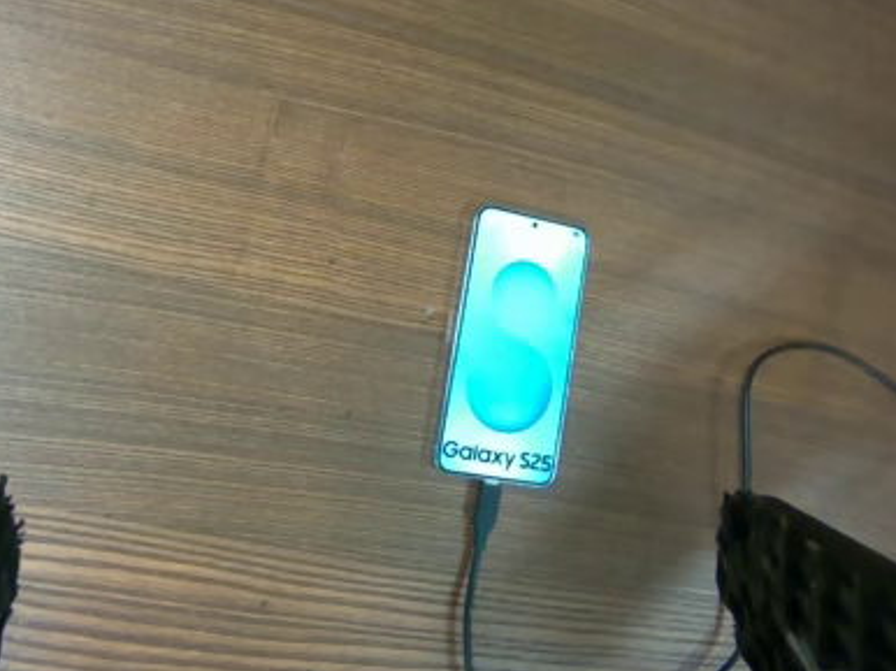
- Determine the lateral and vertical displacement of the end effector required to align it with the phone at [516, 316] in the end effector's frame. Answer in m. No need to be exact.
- The alignment correction needed for the phone at [516, 316] in the tool frame is 0.07 m to the right and 0.14 m down.
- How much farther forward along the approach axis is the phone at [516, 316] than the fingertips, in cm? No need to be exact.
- For the fingertips to be even with the phone at [516, 316], the arm must advance 29 cm.
